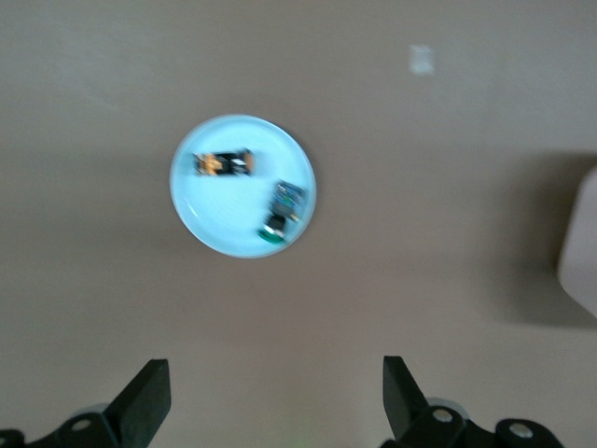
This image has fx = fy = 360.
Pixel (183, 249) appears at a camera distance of 20.4 inches.
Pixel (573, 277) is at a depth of 18.4 inches.
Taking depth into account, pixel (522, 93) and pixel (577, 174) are 5.3 inches apart.
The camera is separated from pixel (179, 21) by 17.0 inches.
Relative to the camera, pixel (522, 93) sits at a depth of 17.6 inches.
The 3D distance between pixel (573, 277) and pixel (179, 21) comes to 23.4 inches.
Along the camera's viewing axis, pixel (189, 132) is 18.5 inches out.
